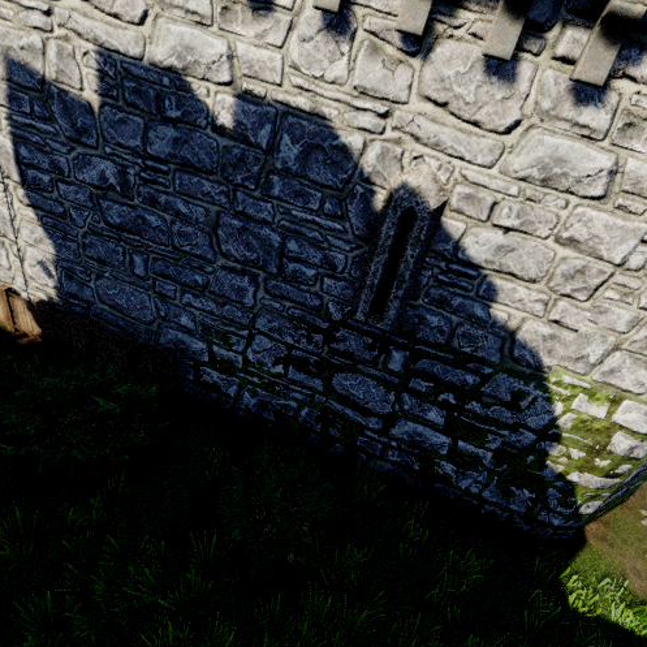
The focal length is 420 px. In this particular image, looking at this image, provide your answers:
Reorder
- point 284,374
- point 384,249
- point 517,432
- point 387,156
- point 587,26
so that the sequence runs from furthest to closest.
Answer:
point 284,374, point 517,432, point 384,249, point 387,156, point 587,26

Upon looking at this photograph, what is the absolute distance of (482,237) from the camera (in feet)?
18.6

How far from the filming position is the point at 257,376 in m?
8.28

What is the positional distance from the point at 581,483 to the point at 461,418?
7.82 ft

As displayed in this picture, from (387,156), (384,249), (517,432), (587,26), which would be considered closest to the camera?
(587,26)

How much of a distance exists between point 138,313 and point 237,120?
14.4ft

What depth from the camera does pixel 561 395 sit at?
21.1 ft

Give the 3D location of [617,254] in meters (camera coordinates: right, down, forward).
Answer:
(3.78, -0.88, 5.25)

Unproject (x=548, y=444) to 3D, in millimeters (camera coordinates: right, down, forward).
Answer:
(3841, 2068, 6958)

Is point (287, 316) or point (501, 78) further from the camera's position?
point (287, 316)

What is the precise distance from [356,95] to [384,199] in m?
1.34

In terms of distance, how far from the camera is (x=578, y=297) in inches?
223

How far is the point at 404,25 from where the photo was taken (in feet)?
15.3

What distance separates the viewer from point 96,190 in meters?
7.29

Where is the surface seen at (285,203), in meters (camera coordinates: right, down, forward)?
(-0.57, -1.80, 6.33)

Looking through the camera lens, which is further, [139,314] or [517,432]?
[139,314]

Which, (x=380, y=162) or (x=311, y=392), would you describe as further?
(x=311, y=392)

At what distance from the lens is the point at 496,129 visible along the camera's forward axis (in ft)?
16.5

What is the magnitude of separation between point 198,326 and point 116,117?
3641mm

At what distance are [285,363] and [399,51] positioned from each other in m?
5.20

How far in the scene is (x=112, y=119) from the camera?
21.5 feet

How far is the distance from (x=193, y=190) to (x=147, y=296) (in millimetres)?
2495

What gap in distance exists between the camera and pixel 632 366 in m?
5.88
